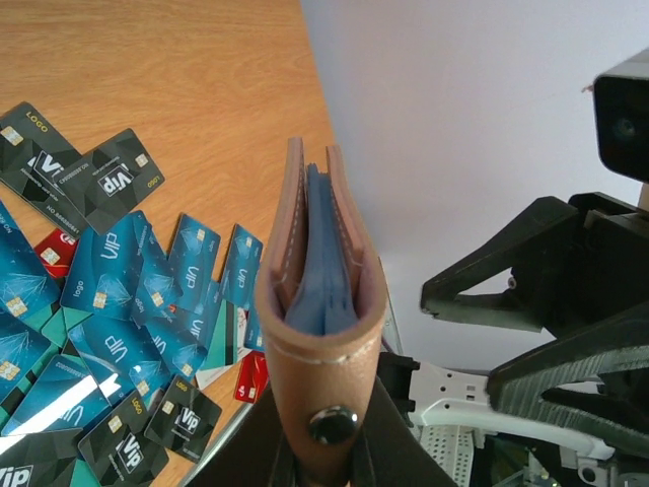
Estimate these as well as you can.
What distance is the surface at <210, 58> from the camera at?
428 millimeters
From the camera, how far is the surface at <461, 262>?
171 millimeters
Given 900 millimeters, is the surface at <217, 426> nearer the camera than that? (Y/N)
Y
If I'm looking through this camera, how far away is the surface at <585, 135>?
556 millimeters
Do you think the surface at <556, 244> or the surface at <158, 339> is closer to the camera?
the surface at <556, 244>
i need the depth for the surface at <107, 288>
306 millimeters
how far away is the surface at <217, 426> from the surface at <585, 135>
607 millimeters
